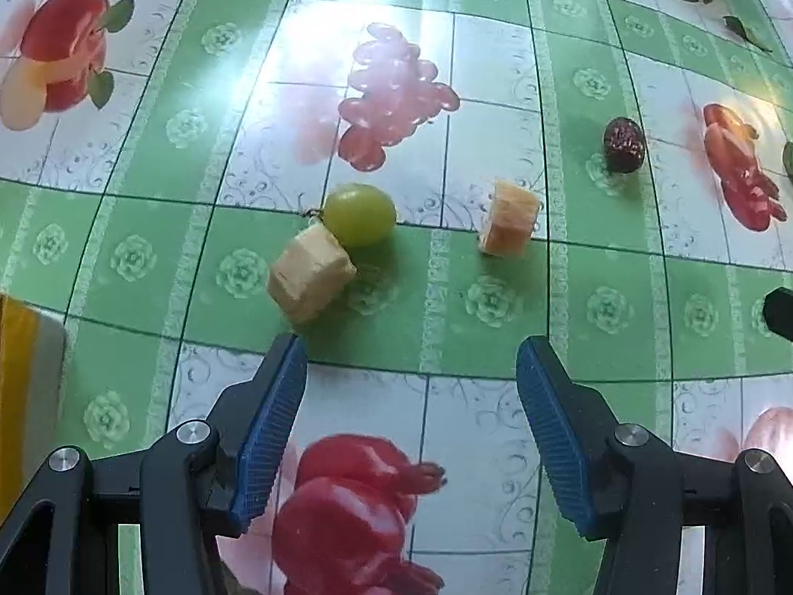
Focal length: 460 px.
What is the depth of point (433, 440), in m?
0.156
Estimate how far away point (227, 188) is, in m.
0.187
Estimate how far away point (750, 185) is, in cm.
22.1
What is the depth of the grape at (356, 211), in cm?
17.1
